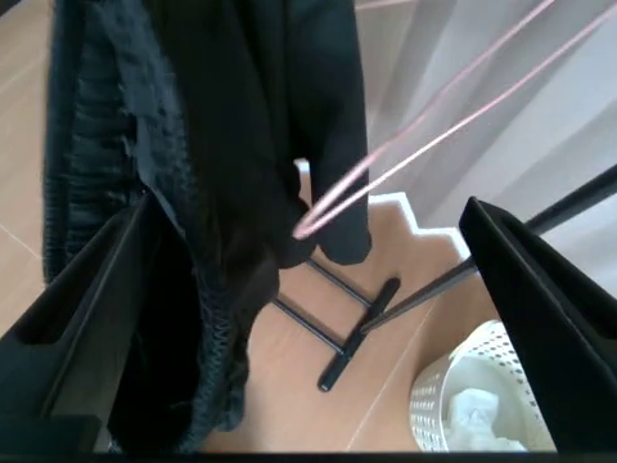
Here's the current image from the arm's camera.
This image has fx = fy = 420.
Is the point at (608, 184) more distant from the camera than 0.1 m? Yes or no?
Yes
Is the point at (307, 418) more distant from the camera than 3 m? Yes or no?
No
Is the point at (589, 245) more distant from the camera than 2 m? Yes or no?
No
